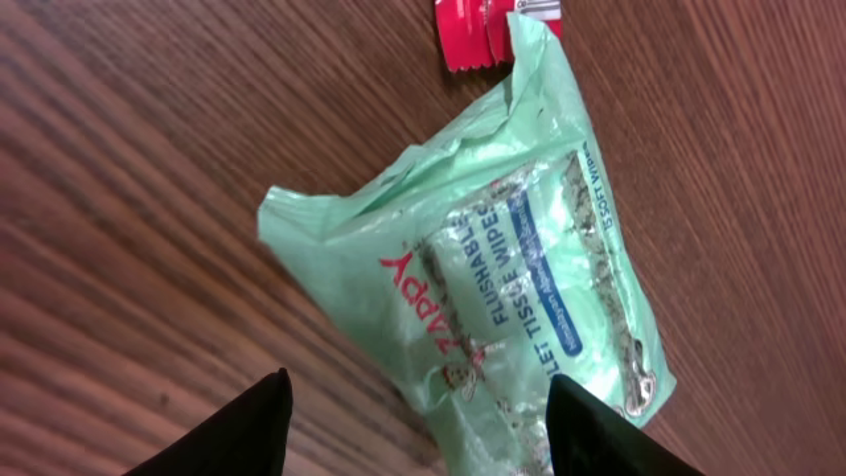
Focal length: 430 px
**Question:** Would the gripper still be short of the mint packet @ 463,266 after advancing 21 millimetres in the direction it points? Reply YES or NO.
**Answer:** NO

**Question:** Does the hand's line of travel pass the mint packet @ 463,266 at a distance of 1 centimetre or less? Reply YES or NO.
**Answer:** NO

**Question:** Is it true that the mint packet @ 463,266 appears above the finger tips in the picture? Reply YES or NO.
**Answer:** YES

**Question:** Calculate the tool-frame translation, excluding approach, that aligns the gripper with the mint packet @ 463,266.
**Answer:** right: 10 millimetres and up: 28 millimetres

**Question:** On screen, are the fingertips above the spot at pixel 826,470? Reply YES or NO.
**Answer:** YES

